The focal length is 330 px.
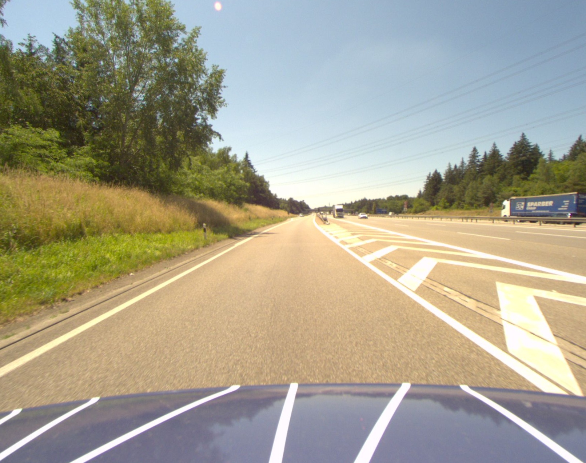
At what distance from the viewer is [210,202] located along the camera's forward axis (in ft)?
115

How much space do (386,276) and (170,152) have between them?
78.9 ft

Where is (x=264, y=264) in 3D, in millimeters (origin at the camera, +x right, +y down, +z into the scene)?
(-941, 1090, 11037)

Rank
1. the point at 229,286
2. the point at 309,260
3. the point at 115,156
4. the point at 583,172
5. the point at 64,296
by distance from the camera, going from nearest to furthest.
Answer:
the point at 64,296
the point at 229,286
the point at 309,260
the point at 115,156
the point at 583,172

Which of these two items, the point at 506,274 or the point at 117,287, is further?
the point at 506,274

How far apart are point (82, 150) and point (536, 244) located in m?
36.9

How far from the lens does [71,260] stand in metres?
8.23

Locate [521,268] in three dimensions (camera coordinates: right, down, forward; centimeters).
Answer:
(668, 106, 972)

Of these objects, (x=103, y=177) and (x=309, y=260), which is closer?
(x=309, y=260)

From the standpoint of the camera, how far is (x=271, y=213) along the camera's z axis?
66.6 metres

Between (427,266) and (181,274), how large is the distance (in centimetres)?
760

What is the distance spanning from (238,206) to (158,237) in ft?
108

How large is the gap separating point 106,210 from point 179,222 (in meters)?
6.16

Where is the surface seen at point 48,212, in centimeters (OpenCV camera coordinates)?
(-711, -57, 965)

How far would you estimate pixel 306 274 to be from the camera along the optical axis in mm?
9694

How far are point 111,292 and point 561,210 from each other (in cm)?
5299

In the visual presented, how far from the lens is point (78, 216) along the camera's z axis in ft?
34.8

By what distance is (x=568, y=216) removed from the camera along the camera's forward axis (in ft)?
137

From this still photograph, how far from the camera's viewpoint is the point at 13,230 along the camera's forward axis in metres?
7.93

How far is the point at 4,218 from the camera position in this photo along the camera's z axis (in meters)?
8.04

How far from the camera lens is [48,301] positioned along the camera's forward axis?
237 inches

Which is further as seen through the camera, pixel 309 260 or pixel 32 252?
pixel 309 260

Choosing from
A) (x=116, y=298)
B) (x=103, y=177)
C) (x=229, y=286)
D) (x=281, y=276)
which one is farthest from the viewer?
(x=103, y=177)
